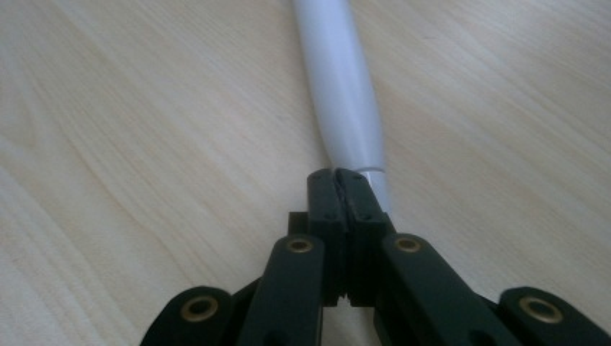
Question: Find the distance between the spot at pixel (x=349, y=59) and the camera. Give it in millimeters.
Answer: about 129 mm

Question: How far away does the spot at pixel (x=114, y=140) sit from the point where this was shot (millimeters)?
Answer: about 128 mm

Question: Camera-to-spot at pixel (x=237, y=188) range (millimeters)?
Answer: about 122 mm

Question: closer to camera: the spot at pixel (x=163, y=290) or the spot at pixel (x=175, y=78)?
Answer: the spot at pixel (x=163, y=290)

Question: How much distance separates the camera from the spot at pixel (x=608, y=212) (millimeters)?
Answer: about 123 mm

Question: Camera distance of the spot at pixel (x=388, y=22) (millimeters)?
Answer: about 162 mm

